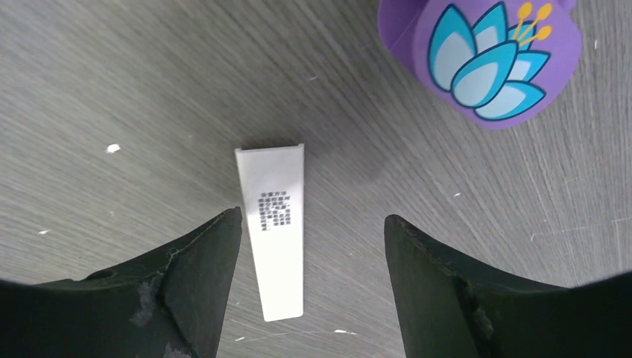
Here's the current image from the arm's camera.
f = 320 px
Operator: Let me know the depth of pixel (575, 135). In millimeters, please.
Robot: 172 mm.
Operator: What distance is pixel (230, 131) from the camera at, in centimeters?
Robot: 13.2 cm.
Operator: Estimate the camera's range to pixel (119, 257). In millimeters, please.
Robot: 169 mm.
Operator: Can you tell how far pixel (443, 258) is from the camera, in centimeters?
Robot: 9.0 cm.
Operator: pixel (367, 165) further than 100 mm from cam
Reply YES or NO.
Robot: YES.
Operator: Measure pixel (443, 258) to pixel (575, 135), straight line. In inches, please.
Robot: 5.5 in.
